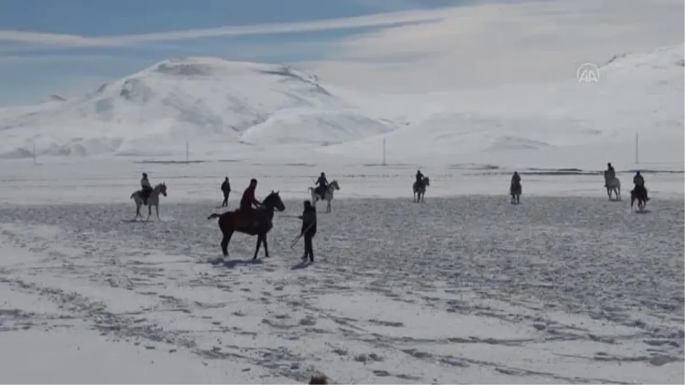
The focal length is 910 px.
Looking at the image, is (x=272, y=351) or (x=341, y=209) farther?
(x=341, y=209)

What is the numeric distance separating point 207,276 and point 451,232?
8714mm

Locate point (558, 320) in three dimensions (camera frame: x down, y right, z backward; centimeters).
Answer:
(155, 260, -1095)

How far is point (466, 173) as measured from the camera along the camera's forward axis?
7325cm

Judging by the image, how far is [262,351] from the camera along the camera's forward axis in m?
9.53

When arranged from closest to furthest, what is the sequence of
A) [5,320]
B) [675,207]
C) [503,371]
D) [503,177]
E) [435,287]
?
[503,371]
[5,320]
[435,287]
[675,207]
[503,177]

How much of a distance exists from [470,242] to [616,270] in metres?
4.95

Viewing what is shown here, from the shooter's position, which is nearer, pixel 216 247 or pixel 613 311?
pixel 613 311

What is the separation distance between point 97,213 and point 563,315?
20908 mm

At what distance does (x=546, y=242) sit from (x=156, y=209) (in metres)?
12.0

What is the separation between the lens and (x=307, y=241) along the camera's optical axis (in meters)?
16.5

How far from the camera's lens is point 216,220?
26094mm

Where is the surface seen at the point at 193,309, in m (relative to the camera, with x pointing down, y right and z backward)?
(1.53, -1.94, -11.84)

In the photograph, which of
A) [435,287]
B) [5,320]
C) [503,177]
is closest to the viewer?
[5,320]

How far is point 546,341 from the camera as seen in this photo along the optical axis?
9.93 metres

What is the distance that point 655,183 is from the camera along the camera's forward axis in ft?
174

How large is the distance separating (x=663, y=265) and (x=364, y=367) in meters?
8.47

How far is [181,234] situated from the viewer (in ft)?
71.2

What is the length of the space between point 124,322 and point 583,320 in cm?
555

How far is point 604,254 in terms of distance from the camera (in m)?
17.3

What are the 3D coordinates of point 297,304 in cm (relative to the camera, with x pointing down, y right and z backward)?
(151, -61, -1218)

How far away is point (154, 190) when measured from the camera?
2642 cm

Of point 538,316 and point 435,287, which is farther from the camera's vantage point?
point 435,287
